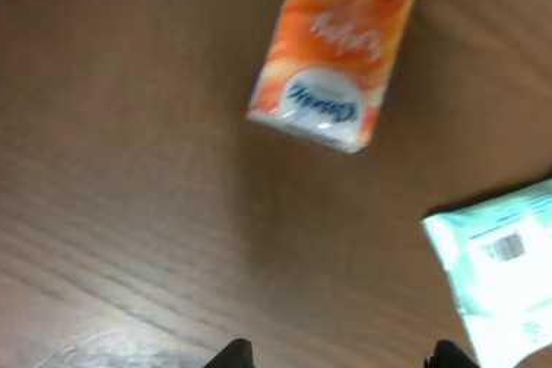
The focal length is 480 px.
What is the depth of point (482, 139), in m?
0.245
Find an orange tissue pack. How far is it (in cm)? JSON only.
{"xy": [319, 95], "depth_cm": 19.8}
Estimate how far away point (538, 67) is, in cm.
25.3
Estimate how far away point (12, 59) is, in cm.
19.8
